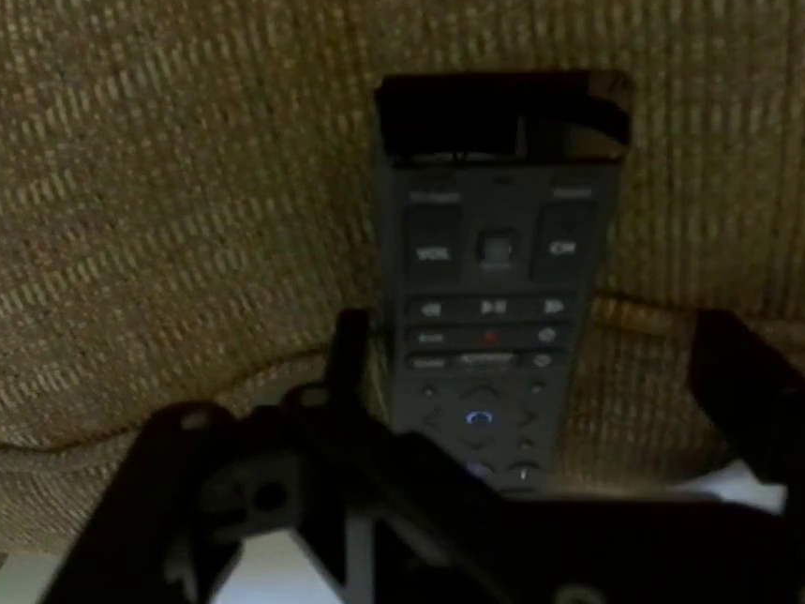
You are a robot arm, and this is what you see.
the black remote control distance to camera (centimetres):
13
